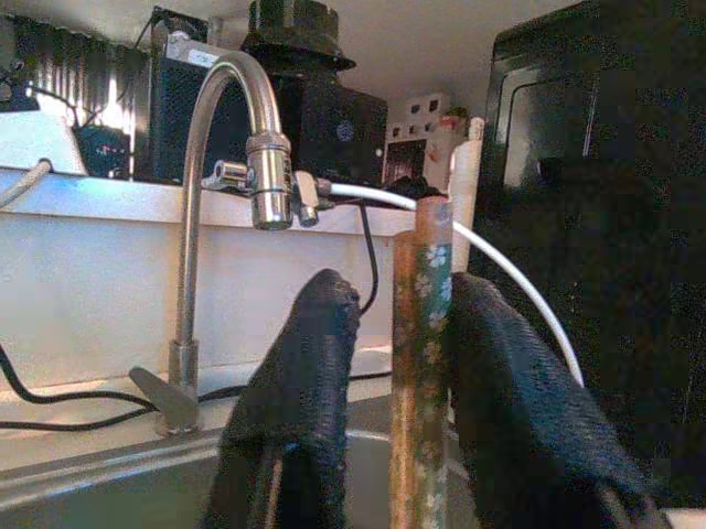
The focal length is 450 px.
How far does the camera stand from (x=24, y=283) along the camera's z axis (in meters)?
0.40

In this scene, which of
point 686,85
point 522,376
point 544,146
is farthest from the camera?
point 544,146

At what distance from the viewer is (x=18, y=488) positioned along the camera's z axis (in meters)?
0.34

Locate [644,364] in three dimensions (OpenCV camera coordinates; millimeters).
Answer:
(246, 84, 380)

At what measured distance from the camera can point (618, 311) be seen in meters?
0.40

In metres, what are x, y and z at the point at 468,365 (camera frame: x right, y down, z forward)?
(0.020, 0.018, 0.079)

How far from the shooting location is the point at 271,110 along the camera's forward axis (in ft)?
0.91

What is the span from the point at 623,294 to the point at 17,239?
0.54m

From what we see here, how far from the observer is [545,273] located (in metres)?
0.46

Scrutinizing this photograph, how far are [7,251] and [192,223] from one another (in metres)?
0.16

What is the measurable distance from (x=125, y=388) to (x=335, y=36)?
546mm

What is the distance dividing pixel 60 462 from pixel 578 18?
61.7 centimetres

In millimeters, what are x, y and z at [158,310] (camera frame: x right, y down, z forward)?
(-209, 47, 469)

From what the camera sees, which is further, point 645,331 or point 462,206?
point 462,206

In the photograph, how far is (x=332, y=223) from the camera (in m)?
0.55

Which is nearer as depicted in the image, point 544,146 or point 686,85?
point 686,85

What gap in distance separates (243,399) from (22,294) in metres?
0.44

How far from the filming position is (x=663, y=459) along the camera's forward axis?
1.218 ft

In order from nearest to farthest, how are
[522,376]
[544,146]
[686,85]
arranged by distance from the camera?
[522,376] → [686,85] → [544,146]

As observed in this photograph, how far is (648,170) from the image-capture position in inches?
14.78

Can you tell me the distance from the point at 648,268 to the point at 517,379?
15.15 inches

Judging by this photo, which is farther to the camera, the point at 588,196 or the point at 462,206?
the point at 462,206

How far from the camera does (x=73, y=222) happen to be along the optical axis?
1.343ft
